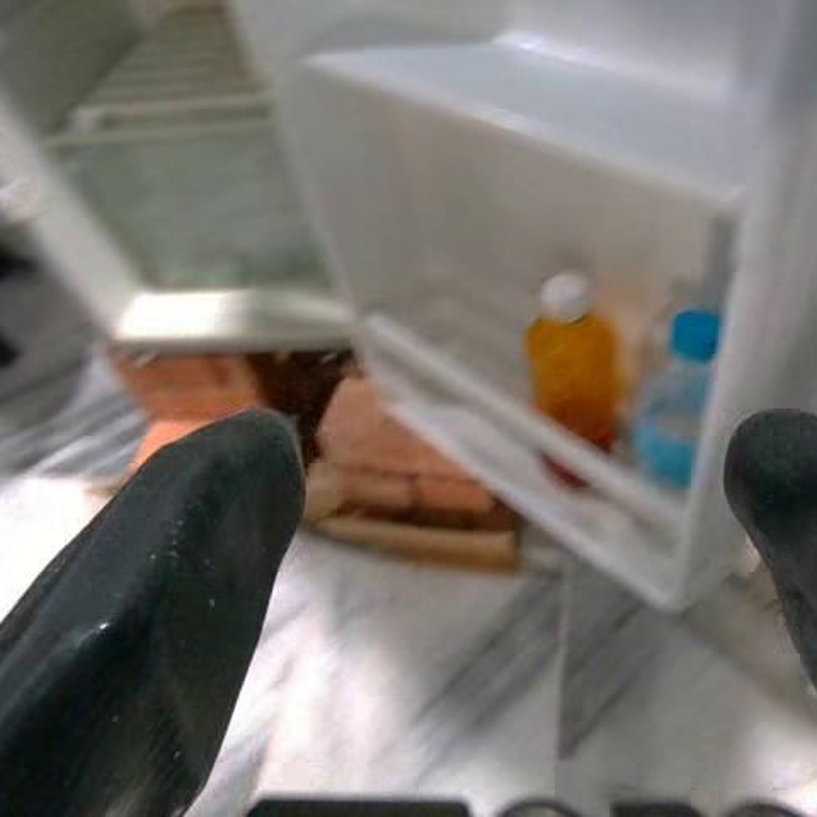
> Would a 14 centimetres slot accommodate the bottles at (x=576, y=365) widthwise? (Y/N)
Y.
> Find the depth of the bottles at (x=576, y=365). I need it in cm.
Approx. 47.3 centimetres.
